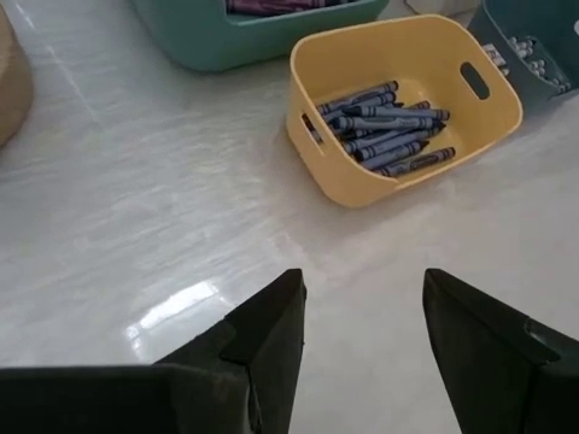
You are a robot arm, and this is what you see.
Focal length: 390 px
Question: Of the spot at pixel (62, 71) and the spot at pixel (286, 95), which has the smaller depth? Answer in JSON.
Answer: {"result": "spot at pixel (62, 71)"}

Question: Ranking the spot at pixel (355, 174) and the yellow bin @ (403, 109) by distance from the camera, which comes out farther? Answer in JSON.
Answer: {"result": "yellow bin @ (403, 109)"}

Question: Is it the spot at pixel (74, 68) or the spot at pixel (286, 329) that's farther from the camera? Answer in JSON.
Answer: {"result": "spot at pixel (74, 68)"}

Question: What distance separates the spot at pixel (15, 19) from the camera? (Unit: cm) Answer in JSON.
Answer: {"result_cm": 26.0}

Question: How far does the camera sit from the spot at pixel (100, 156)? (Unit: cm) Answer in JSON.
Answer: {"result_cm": 24.0}

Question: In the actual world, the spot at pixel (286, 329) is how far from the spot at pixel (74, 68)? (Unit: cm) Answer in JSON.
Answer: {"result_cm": 25.2}

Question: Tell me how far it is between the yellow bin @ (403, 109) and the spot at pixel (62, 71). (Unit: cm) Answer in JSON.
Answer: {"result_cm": 23.0}

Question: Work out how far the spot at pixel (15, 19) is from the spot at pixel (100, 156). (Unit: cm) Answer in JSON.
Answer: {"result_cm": 10.7}

